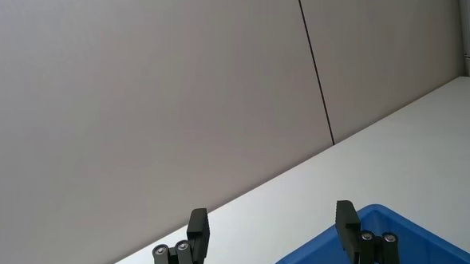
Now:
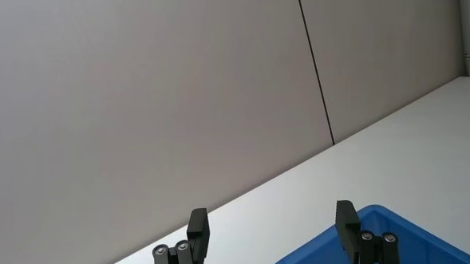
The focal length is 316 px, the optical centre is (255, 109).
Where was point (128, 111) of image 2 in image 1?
[128, 110]
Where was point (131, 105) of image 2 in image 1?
[131, 105]
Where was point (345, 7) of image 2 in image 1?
[345, 7]
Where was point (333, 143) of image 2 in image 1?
[333, 143]
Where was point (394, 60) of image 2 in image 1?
[394, 60]
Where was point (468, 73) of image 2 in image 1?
[467, 73]
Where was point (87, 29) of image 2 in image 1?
[87, 28]
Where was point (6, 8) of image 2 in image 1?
[6, 7]
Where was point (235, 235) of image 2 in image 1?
[235, 235]
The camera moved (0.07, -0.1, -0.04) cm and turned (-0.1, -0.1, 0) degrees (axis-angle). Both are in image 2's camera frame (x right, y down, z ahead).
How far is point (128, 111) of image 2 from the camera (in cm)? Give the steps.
Same point in image 1: (128, 110)
Lens distortion: small
Corrected for the turn = (128, 110) rotated by (0.1, 0.1, 0) degrees = (129, 109)
Shift in y = 109 - 111 = -2 px, too small to triangulate
Estimated depth ≈ 45.8 cm
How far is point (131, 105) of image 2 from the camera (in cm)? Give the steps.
Same point in image 1: (131, 105)
Lens distortion: small
Corrected for the turn = (131, 105) rotated by (0.1, 0.1, 0) degrees = (132, 104)
Shift in x = 132 - 131 = 1 px, too small to triangulate
Estimated depth ≈ 45.9 cm
